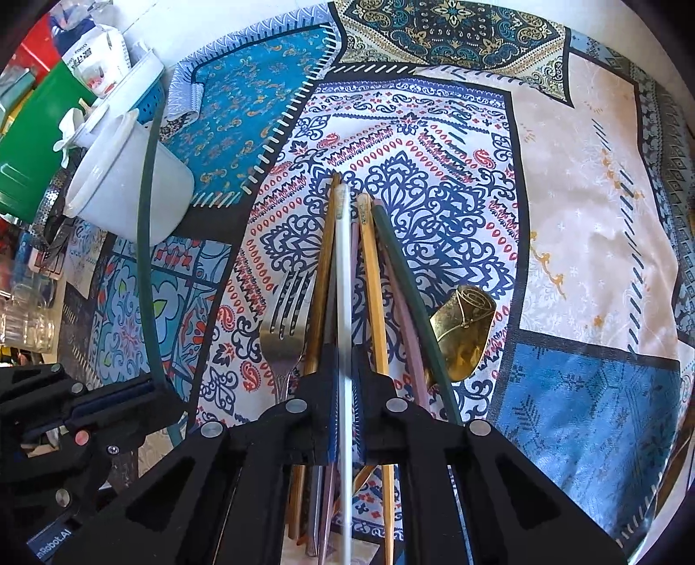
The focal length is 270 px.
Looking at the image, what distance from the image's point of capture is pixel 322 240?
15.1 centimetres

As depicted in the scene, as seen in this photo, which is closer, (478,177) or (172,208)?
(478,177)

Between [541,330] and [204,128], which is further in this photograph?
[204,128]

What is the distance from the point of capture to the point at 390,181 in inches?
5.96

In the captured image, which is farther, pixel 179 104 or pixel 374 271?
pixel 179 104

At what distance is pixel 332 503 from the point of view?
11.1 cm

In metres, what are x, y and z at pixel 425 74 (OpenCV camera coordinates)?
(0.073, -0.182, 0.167)

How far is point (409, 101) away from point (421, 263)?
136 mm

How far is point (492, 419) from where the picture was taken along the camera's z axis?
0.11 m

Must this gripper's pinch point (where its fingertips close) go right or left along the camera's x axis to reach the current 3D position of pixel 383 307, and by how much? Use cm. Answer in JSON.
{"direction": "right", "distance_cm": 2.1}

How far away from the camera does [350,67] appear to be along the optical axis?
7.60 inches

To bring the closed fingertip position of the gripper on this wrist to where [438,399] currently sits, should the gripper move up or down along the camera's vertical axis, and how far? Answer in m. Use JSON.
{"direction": "down", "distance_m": 0.018}

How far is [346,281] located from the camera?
124 millimetres

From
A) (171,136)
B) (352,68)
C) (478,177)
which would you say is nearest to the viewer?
(478,177)

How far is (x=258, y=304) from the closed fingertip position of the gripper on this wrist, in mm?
61

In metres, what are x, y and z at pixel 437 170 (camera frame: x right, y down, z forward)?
(0.060, -0.072, 0.146)

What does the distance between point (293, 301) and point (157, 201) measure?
138mm

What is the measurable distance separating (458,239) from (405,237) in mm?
30

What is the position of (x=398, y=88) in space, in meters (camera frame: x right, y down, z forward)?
(0.047, -0.159, 0.168)

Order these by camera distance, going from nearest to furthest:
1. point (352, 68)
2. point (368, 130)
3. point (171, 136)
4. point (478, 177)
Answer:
point (478, 177)
point (368, 130)
point (352, 68)
point (171, 136)

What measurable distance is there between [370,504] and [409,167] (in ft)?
0.65

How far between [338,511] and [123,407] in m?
0.12

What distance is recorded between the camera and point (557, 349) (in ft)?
0.34

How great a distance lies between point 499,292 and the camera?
119 mm

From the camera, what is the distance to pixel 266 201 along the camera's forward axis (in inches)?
6.63

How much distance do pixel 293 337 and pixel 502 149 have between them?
176 mm

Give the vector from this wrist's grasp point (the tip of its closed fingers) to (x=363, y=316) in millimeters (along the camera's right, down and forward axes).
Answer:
(11, -22, 7)
